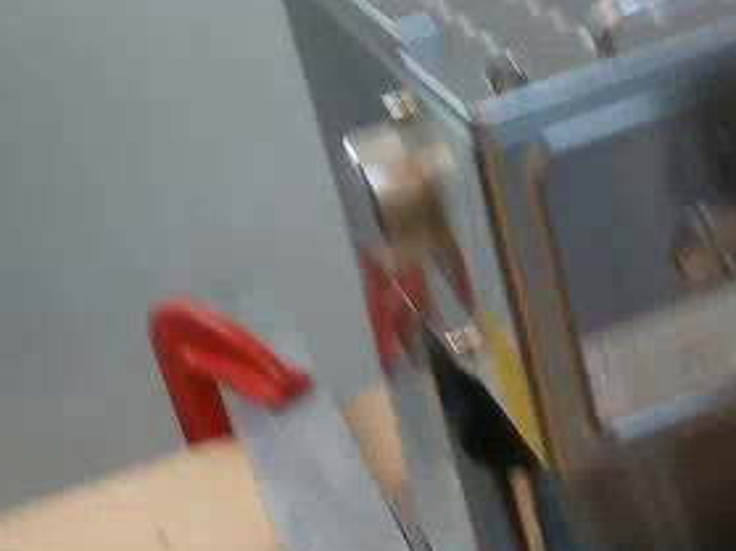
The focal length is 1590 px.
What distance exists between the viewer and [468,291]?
411 millimetres

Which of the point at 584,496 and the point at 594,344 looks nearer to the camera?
the point at 594,344

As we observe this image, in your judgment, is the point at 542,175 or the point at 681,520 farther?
the point at 681,520

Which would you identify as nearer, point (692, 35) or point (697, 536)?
point (692, 35)

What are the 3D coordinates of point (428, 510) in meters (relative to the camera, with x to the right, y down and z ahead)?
(0.024, 0.092, 0.622)

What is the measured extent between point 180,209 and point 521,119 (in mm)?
985

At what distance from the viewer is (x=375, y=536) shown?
68.1 cm

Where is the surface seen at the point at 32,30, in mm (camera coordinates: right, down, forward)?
(-255, -186, 1244)

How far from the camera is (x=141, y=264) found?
4.331ft

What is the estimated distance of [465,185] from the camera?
1.211 ft

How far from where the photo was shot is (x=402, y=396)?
23.23 inches

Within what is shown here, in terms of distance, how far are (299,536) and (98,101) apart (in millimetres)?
655

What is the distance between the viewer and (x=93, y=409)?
1.359m

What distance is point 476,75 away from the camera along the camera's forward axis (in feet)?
1.197

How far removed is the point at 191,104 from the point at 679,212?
957 mm

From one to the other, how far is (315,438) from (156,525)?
0.369ft

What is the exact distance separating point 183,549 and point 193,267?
55.1 centimetres

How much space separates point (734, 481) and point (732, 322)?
0.177 metres

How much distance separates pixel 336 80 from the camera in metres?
0.491

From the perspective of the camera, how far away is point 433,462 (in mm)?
569

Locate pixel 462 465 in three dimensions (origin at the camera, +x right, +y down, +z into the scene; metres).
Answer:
(0.031, 0.062, 0.517)
